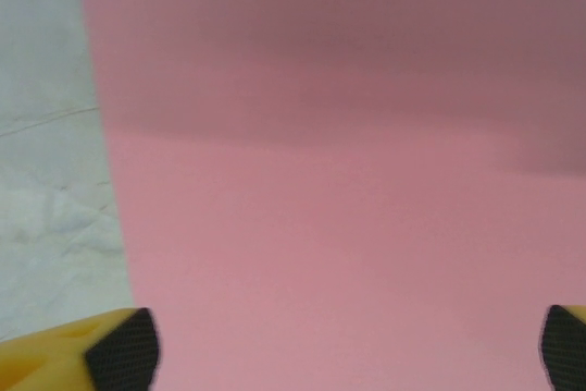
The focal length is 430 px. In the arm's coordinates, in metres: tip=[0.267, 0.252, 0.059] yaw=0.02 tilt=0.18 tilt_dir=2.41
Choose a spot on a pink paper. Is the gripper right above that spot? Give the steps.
Pink paper: pixel (324, 75)
Spot straight below the gripper: (367, 227)
Gap right in the image: about -0.012 m
Gap up in the image: about 0.048 m
Image right, in the arm's axes = (cos(yaw), sin(yaw)) = (cos(0.02), sin(0.02)) = (1.000, 0.020)
Image up, in the arm's axes = (-sin(yaw), cos(yaw)) = (-0.020, 1.000)
Move = gap right * image right + gap up * image up = -0.012 * (1.000, 0.020) + 0.048 * (-0.020, 1.000) = (-0.013, 0.048) m
Goal = tip + move = (0.267, 0.252) + (-0.013, 0.048) = (0.254, 0.300) m
Length of the move = sqrt((-0.013)^2 + 0.048^2) = 0.050 m
Lined up (within 0.02 m)? 0.050 >= 0.02, so no
